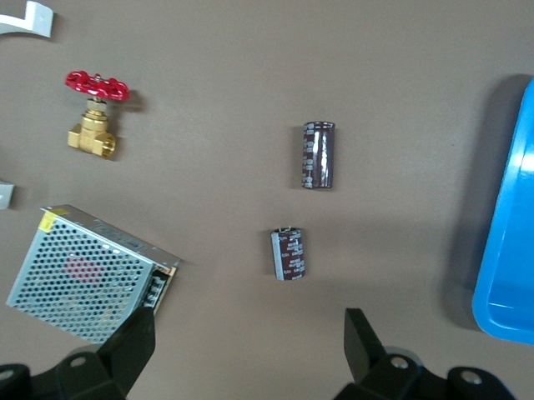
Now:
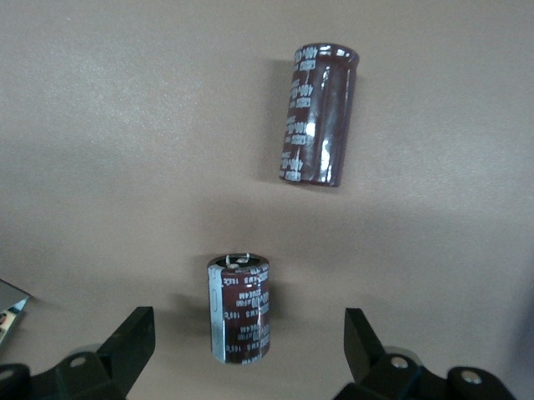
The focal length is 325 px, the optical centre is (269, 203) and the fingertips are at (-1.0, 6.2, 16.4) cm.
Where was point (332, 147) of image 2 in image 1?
[326, 170]
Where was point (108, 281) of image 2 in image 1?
[219, 248]
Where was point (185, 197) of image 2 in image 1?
[253, 200]
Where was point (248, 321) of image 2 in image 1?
[293, 257]
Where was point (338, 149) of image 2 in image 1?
[329, 170]
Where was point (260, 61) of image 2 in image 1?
[285, 127]
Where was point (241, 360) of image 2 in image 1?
[291, 277]
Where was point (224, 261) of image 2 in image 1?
[278, 230]
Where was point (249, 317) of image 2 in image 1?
[293, 255]
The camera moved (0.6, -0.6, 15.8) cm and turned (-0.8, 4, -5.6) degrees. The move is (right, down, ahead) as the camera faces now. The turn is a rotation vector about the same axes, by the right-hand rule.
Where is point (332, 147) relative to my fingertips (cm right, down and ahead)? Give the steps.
Same point in image 1: (326, 170)
Lens distortion: small
With the camera's turn undone = (326, 170) rotated by (0.8, -4, 5.6) degrees = (306, 170)
Parallax in x = 306 - 332 = -26 px
Pixels from centre = 306 - 269 = 37 px
Depth = (focal length · move right - pixels from centre · move ahead) / parallax = (325 · 0.6 - 37 · 15.8) / (-26) = (195 - 584.6) / (-26) = -389.6 / (-26) = 15.0 cm
Right of the camera = (x - centre x) · depth / focal length = (332 - 269) · 15.0 / 325 = 2.9 cm
Down from the camera = (y - centre y) · depth / focal length = (147 - 203) · 15.0 / 325 = -2.6 cm
From the fingertips = (right, down, depth) - fingertips = (2.9, -2.6, 15.0) - (-1.0, 6.2, 16.4) = (3.9, -8.8, -1.4) cm
Would the fingertips close on that exact spot? no
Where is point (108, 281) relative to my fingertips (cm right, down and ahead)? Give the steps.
Same point in image 1: (219, 248)
Lens distortion: small
With the camera's turn undone = (219, 248) rotated by (0.8, -4, 5.6) degrees = (192, 238)
Parallax in x = 192 - 108 = 84 px
Pixels from centre = 192 - 269 = -77 px
Depth = (focal length · move right - pixels from centre · move ahead) / parallax = (325 · 0.6 - (-77) · 15.8) / 84 = (195 - (-1216.6)) / 84 = 1411.6 / 84 = 16.8 cm
Right of the camera = (x - centre x) · depth / focal length = (108 - 269) · 16.8 / 325 = -8.3 cm
Down from the camera = (y - centre y) · depth / focal length = (281 - 203) · 16.8 / 325 = 4.0 cm
From the fingertips = (right, down, depth) - fingertips = (-8.3, 4.0, 16.8) - (-1.0, 6.2, 16.4) = (-7.3, -2.2, 0.4) cm
Would the fingertips close on that exact spot? no
